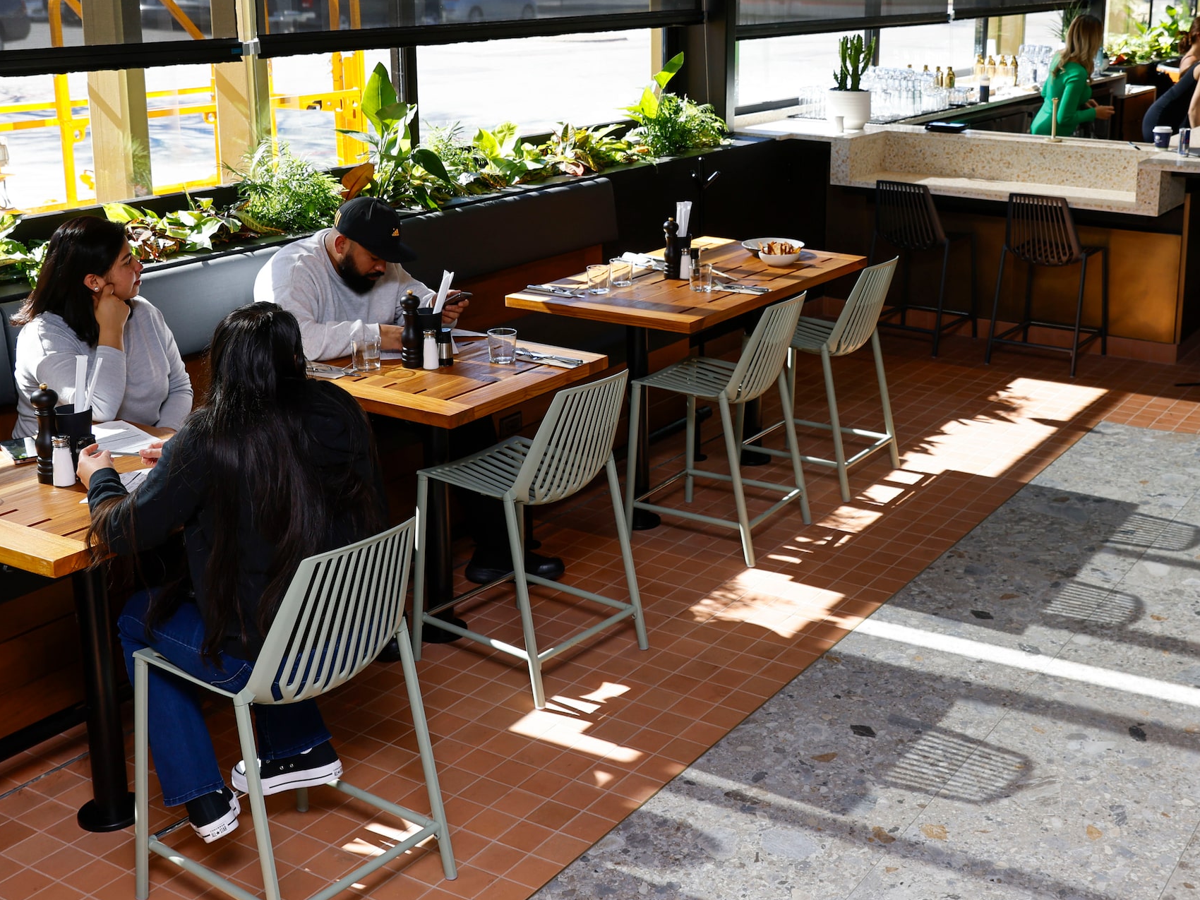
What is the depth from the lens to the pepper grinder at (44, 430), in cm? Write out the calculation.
Edges: (44, 387), (38, 481)
True size parallel to the image plane ≈ 21.9 cm
Size in the image = √((44 − 38)² + (481 − 387)²) = 94 px
Focal length ≈ 1420 px
Depth = focal length × true size / size in the image = 1420 × 21.9 / 94 = 330.8 cm
